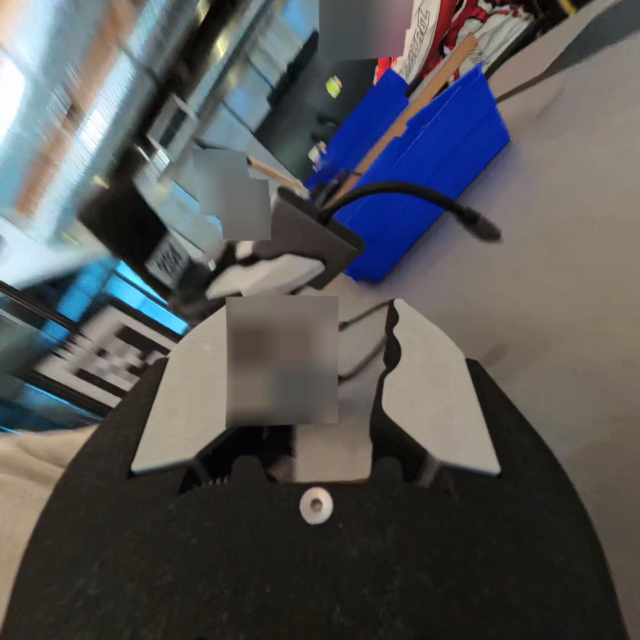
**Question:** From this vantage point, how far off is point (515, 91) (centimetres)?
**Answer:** Approx. 46.7 centimetres.

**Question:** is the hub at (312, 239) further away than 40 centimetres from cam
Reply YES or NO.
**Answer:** NO.

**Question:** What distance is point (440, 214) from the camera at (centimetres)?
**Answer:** Approx. 39.3 centimetres.

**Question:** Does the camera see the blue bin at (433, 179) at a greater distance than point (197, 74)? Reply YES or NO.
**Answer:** NO.

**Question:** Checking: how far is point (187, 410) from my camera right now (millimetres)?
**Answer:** Approx. 71 millimetres.

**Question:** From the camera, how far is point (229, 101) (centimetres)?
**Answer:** Approx. 427.2 centimetres.

